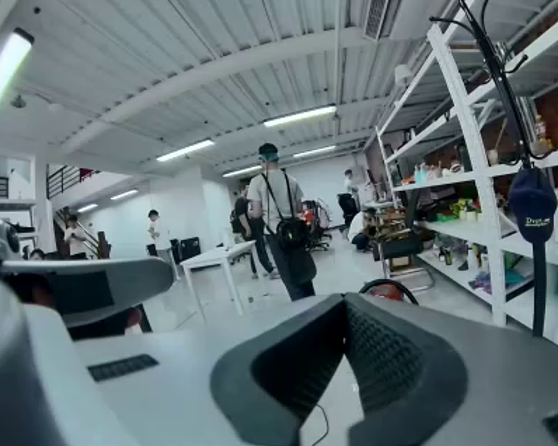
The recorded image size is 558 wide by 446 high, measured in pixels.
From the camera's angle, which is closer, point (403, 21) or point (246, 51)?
point (403, 21)

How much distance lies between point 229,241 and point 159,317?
1641mm

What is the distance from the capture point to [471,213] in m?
1.280

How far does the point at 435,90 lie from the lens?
1.379 meters

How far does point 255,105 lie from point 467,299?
12.835 feet

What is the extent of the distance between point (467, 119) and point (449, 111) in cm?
18.1

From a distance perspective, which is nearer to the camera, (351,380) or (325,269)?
(351,380)

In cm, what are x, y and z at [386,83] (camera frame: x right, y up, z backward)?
(178.9, 248.2, -291.0)

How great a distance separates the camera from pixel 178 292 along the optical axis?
166.72 inches

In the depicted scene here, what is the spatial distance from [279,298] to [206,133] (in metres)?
3.449

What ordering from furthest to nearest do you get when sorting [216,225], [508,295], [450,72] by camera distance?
[216,225] → [508,295] → [450,72]

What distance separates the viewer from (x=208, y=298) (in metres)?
3.528

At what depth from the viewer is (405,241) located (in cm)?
190.8

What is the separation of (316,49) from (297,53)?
0.688ft

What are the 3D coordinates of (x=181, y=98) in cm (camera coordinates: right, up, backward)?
(-151.2, 172.0, -280.7)

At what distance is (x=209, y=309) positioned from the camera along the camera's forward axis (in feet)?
9.883

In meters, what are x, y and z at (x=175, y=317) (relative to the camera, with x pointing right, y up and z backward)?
(-1.458, -1.307, -2.914)

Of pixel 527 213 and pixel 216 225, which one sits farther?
pixel 216 225

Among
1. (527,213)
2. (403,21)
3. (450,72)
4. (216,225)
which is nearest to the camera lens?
(527,213)

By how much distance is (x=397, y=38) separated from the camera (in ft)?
4.778

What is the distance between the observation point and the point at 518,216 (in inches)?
16.36

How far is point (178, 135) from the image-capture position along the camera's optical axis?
400.9 centimetres

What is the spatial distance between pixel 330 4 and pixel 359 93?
218.2 centimetres
